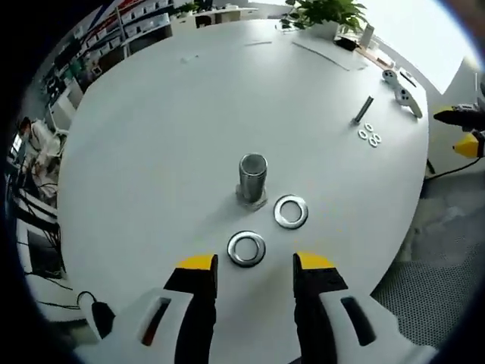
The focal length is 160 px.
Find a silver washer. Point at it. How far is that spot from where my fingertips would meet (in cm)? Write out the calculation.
Where the fingertips would meet: pixel (249, 245), depth ≈ 12.4 cm
Silver washer: pixel (283, 223), depth ≈ 15.5 cm
Forward = object depth − fingertip depth = 15.5 − 12.4 = 3.1 cm
Right of the fingertips ≈ 3.3 cm
Down from the fingertips ≈ -1.1 cm
Distance = √(forward² + right² + down²) = √(3.1² + 3.3² + (-1.1)²) = 4.7 cm
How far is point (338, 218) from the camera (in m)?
0.158
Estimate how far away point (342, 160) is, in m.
0.188
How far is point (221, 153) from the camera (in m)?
0.187
